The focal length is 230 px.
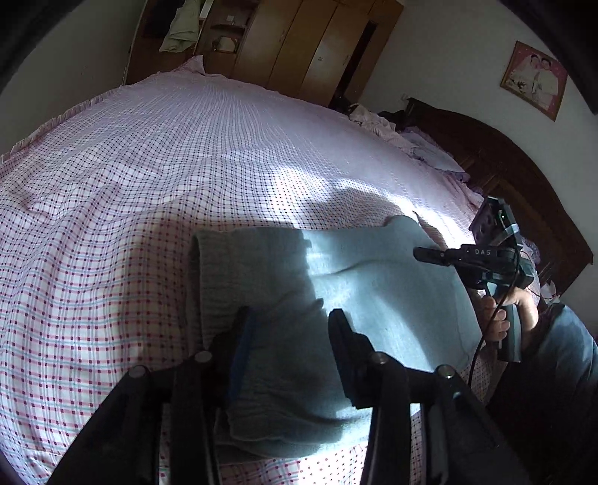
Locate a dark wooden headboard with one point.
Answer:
(523, 175)

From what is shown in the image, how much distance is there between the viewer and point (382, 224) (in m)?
0.316

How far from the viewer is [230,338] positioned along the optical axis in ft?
0.294

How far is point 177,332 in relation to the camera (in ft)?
0.395

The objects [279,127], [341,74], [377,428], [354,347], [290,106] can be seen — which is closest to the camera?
[377,428]

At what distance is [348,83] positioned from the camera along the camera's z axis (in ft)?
7.425

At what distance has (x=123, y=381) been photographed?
5.6 cm

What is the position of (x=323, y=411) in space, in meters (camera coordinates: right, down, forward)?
(0.021, 0.094, 0.113)

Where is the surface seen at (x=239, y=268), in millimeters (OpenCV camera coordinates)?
(-33, 9, 153)

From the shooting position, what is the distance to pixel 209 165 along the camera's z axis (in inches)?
10.03

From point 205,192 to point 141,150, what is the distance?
0.126 meters

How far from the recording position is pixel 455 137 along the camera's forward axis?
135.8cm

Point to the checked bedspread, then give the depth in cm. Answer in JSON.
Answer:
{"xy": [149, 168], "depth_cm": 21.5}

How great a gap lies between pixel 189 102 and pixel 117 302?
54.2 cm

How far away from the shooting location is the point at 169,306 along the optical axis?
0.129 m

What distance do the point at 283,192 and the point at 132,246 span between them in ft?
0.595

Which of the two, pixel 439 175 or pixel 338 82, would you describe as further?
pixel 338 82

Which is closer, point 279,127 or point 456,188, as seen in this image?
point 279,127

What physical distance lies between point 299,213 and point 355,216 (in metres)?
0.094
